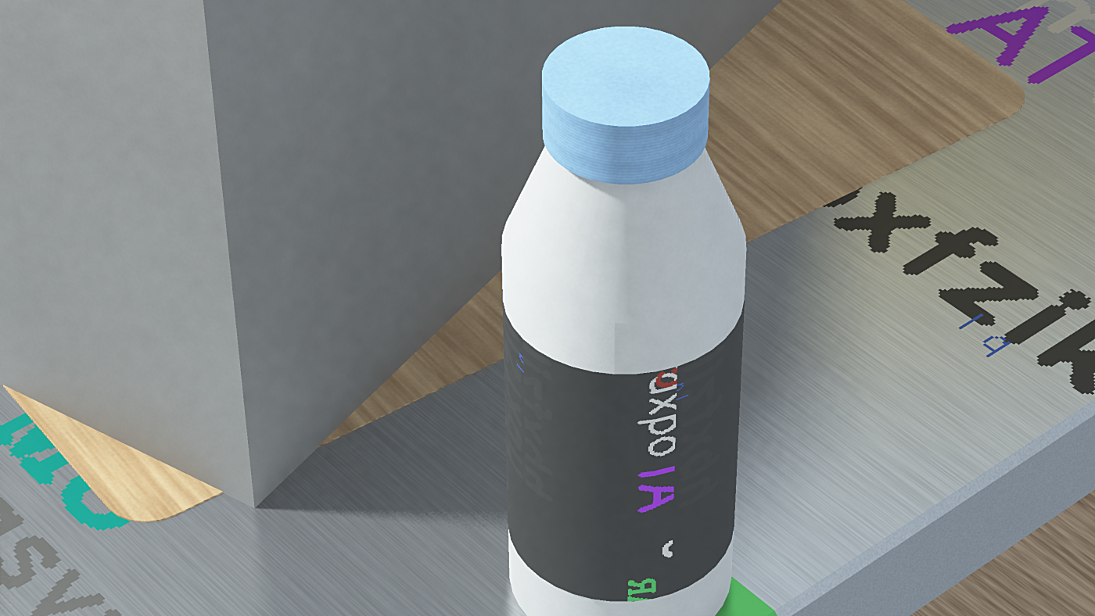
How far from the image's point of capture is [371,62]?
0.608 meters

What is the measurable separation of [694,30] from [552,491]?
190mm

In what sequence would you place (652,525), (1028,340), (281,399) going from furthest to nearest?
(1028,340) > (281,399) > (652,525)

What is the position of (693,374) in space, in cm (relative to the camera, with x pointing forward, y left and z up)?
(55.7, -2.7, -1.2)

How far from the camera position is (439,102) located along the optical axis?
638mm

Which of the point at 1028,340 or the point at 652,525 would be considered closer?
the point at 652,525

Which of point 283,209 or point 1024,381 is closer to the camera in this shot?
point 283,209

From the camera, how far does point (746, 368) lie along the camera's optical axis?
666 mm

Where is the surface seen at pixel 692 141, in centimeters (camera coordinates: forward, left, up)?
(53.4, -2.6, 3.0)

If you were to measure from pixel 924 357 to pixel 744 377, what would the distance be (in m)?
0.041

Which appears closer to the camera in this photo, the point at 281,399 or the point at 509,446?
the point at 509,446

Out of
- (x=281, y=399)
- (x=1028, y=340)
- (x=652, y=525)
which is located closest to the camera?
(x=652, y=525)

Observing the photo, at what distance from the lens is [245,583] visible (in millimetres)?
617

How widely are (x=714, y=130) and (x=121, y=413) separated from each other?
172 millimetres

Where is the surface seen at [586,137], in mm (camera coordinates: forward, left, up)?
(528, -7, 30)

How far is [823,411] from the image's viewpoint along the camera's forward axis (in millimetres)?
655

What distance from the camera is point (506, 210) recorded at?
68.3cm

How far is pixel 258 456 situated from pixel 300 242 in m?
0.049

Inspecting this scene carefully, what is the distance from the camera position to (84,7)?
0.570 meters

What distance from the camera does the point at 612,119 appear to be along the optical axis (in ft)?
1.726

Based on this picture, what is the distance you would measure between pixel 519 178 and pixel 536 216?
13.6 cm

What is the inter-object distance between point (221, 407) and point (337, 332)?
0.032 meters

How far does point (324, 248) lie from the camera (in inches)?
24.37
